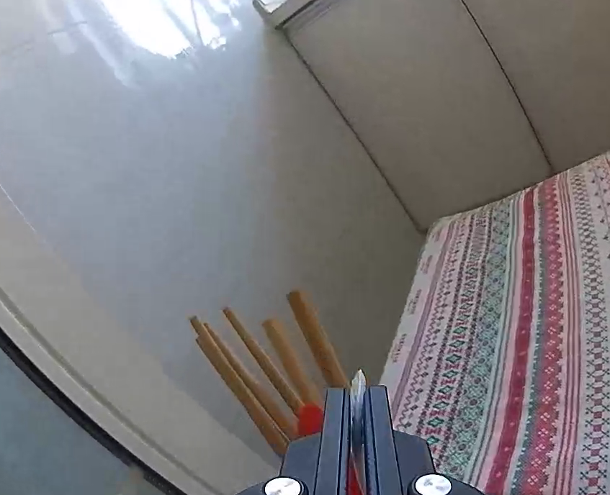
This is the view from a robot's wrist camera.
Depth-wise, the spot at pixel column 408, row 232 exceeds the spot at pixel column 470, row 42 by 0.28 m.
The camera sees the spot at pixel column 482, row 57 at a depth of 0.85 m.
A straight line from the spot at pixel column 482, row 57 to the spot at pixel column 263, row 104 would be 0.48 m long.
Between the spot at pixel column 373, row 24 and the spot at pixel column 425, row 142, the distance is 0.31 m.
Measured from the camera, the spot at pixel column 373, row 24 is 0.90 m away.
